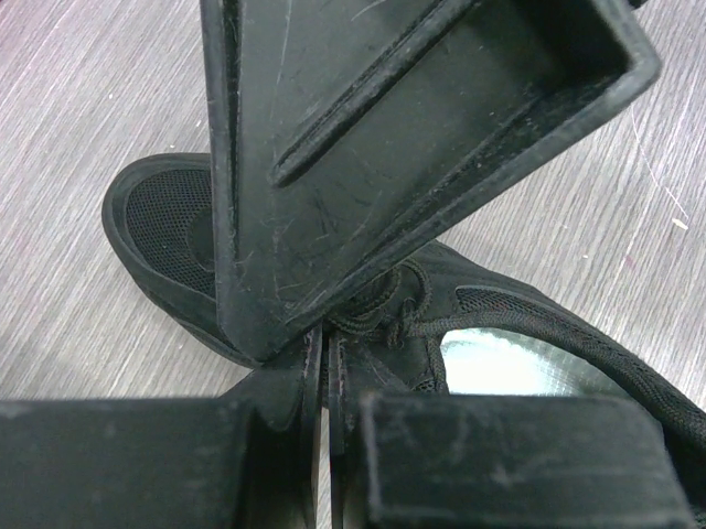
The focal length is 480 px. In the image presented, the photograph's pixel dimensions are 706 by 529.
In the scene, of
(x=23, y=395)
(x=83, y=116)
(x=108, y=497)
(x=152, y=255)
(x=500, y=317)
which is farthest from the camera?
(x=83, y=116)

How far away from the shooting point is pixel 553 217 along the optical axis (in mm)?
268

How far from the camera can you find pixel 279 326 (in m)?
0.09

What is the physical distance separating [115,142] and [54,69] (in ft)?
0.24

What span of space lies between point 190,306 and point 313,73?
15.6 cm

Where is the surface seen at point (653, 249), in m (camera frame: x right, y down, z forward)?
(0.161, -0.008, 0.261)

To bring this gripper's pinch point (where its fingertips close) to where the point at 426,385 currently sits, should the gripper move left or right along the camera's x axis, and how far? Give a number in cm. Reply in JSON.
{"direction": "right", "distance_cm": 3.4}

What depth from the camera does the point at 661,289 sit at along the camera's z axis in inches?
10.09

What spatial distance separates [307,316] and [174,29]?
0.29 meters

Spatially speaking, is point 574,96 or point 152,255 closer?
point 574,96

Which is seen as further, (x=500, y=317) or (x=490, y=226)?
(x=490, y=226)

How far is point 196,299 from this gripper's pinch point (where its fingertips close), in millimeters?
80

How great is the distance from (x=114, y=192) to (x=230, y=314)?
16.1 cm

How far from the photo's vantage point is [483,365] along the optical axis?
0.679 ft

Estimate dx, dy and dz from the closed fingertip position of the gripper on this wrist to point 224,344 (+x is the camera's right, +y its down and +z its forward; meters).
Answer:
(-0.047, 0.016, 0.057)

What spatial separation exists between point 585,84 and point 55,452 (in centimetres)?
7.4

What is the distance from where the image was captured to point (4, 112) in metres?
0.30

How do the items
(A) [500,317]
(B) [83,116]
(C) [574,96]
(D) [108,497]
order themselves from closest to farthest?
1. (D) [108,497]
2. (C) [574,96]
3. (A) [500,317]
4. (B) [83,116]

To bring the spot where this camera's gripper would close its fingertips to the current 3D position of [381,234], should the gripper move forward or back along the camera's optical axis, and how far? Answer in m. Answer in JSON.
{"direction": "back", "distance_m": 0.064}

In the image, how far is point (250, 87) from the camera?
2.92 inches

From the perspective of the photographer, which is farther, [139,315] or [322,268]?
[139,315]

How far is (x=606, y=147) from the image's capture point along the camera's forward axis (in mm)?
276

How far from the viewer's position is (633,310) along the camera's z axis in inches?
10.03

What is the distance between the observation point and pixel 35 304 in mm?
269

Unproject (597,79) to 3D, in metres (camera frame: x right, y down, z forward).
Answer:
(0.033, -0.025, 0.066)

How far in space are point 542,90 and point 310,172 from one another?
3.8 centimetres

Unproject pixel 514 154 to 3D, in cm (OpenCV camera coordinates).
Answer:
(2.3, -1.6, 6.9)
